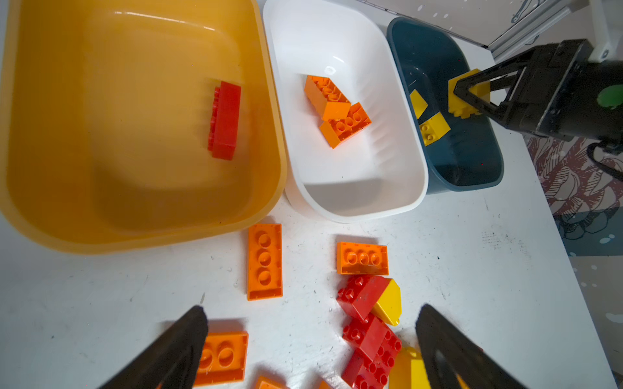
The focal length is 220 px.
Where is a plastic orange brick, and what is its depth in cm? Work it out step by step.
Position in the image: (264, 234)
Opposite edges: (248, 262), (281, 262)
Span in pixels = 281 − 248 = 33 px
Physical span ≈ 3.1 cm
Depth = focal length × physical span / span in pixels = 220 × 3.1 / 33 = 20.7 cm
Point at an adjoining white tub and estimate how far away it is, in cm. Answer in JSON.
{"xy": [362, 181], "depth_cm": 28.8}
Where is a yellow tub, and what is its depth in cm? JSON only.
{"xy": [115, 180], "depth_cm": 18.6}
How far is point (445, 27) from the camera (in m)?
0.525
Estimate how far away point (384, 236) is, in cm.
28.3
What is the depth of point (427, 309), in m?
0.088
